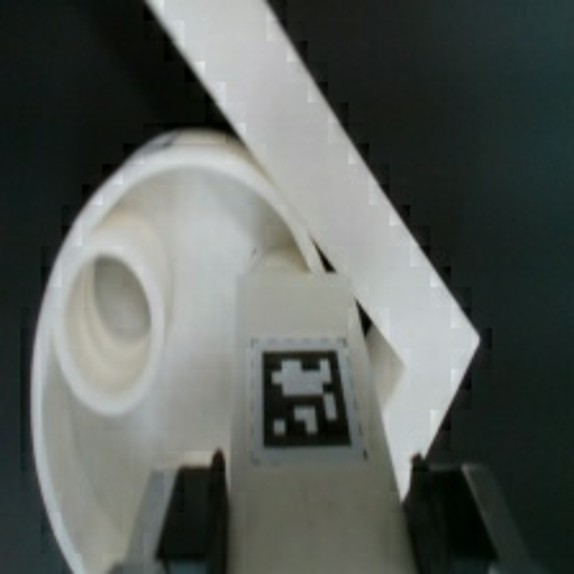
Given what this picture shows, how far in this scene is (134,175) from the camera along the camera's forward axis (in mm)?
121

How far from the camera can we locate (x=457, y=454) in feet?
0.624

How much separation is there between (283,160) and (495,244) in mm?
102

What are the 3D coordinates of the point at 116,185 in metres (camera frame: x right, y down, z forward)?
(-0.052, -0.016, 0.121)

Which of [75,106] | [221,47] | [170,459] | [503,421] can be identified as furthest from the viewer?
[503,421]

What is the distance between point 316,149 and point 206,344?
63 mm

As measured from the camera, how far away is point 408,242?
136 millimetres

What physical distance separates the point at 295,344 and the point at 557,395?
16.2cm

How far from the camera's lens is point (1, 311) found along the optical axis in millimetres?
150

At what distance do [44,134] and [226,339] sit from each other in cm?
7.5

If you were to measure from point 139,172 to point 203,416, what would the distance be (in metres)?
0.064

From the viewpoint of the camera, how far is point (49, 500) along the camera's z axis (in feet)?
0.444

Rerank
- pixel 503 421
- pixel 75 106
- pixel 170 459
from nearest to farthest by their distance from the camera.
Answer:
pixel 75 106
pixel 170 459
pixel 503 421

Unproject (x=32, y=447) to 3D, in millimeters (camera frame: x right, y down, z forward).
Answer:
(-103, 37, 161)

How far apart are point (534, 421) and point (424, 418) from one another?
3.11 inches

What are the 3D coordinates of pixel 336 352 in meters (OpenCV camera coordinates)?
(0.010, 0.009, 0.091)

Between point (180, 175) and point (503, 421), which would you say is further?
point (503, 421)

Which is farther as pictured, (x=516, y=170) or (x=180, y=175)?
(x=516, y=170)

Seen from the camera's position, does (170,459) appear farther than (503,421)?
No

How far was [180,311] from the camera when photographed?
153 millimetres

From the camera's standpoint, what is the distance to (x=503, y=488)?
197mm

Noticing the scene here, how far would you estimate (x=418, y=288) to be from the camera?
14.0 cm

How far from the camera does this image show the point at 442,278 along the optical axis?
0.566 feet
